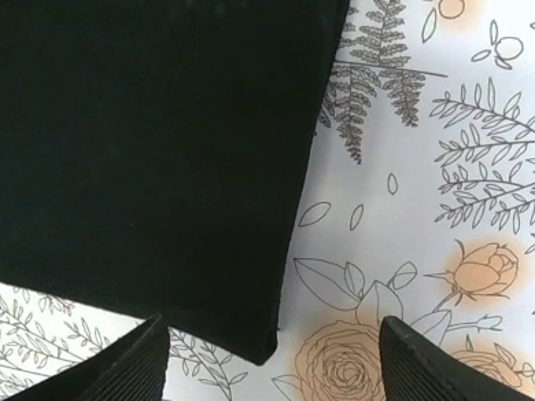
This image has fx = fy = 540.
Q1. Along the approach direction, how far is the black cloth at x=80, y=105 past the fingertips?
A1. The black cloth at x=80, y=105: 2.7 in.

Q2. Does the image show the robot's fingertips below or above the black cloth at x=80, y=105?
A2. The robot's fingertips appear below the black cloth at x=80, y=105 in the image.

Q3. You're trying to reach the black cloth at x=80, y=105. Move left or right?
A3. That's left.

